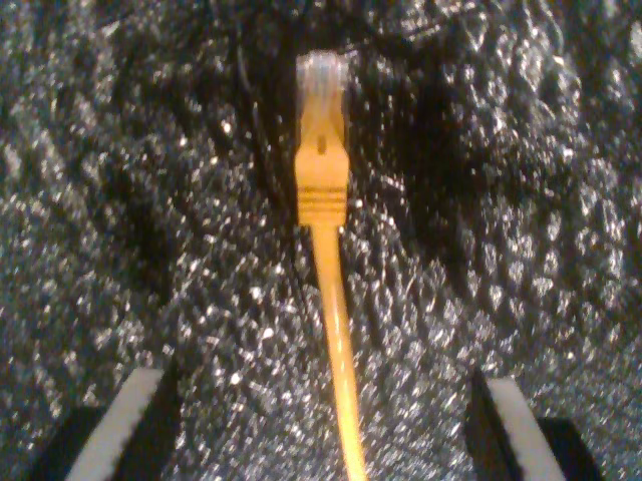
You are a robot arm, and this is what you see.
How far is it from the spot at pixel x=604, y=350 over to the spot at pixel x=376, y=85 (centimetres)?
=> around 11.0 centimetres
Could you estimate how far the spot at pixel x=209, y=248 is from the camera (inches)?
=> around 6.0 inches
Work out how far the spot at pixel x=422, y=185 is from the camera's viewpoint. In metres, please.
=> around 0.152 metres
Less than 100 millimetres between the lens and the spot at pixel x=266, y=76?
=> no
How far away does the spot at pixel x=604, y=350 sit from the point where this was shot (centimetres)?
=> around 18.6 centimetres
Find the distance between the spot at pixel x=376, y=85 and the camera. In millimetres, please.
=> around 139 millimetres
